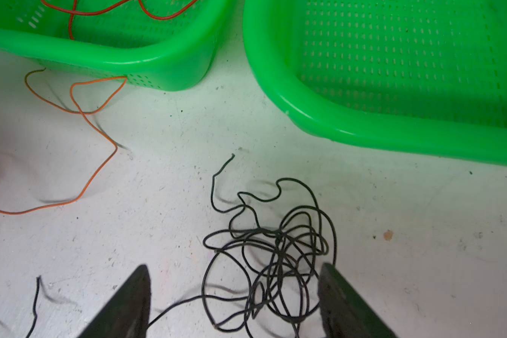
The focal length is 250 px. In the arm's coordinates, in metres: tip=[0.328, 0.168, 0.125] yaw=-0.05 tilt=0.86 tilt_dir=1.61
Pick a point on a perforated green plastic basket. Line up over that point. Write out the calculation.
Perforated green plastic basket: at (426, 20)
Spot straight below the gripper: (243, 260)
Error right in the image ≈ 0.183 m
Error up in the image ≈ 0.197 m
Image right, in the arm's axes = (cos(yaw), sin(yaw)) = (cos(-0.05), sin(-0.05)) = (0.999, -0.050)
Image up, in the arm's axes = (-sin(yaw), cos(yaw)) = (0.050, 0.999)
Move = error right * image right + error up * image up = 0.183 * (0.999, -0.050) + 0.197 * (0.050, 0.999) = (0.193, 0.188) m
Goal = tip + move = (0.328, 0.168) + (0.193, 0.188) = (0.521, 0.356) m
Length of the move = sqrt(0.193^2 + 0.188^2) = 0.269 m
Lined up before moving (within 0.02 m)? 0.269 >= 0.02, so no
